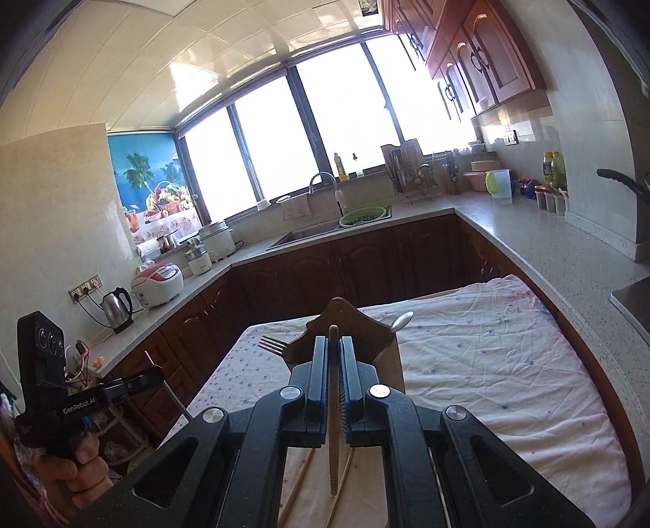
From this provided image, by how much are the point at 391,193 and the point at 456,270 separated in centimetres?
73.9

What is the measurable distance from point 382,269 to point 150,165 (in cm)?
215.3

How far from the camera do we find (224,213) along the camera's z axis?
2.27m

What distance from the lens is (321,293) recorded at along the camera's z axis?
1.53 metres

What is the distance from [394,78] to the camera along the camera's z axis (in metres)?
1.46

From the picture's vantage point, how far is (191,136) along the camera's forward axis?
6.501 ft

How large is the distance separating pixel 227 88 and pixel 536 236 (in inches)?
100.20

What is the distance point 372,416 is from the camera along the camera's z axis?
72mm

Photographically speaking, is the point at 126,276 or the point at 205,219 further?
the point at 205,219

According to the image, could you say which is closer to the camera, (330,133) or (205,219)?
(330,133)

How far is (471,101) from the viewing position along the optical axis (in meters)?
0.89

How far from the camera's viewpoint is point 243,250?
1.92 metres

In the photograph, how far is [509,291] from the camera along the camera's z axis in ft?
1.53

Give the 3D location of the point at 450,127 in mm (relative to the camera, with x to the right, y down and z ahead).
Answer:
(899, -1134, 1468)

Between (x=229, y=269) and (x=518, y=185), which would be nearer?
(x=518, y=185)

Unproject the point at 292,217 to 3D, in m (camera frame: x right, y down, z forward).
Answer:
(-0.300, -0.489, 1.921)

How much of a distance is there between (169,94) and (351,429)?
2348mm

